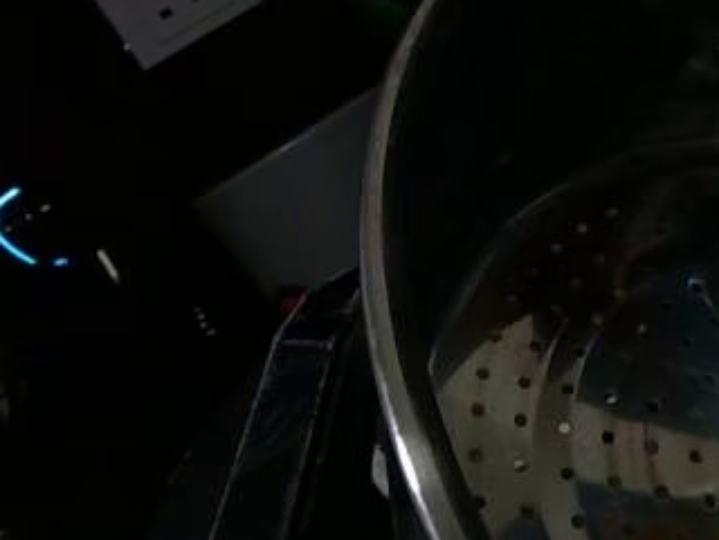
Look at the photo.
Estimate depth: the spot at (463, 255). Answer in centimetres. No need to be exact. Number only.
15
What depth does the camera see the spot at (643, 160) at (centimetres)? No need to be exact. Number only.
16
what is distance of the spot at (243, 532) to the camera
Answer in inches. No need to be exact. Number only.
3
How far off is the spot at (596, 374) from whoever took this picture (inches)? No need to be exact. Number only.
6
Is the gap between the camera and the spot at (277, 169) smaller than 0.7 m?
yes
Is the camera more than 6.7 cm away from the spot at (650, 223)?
yes
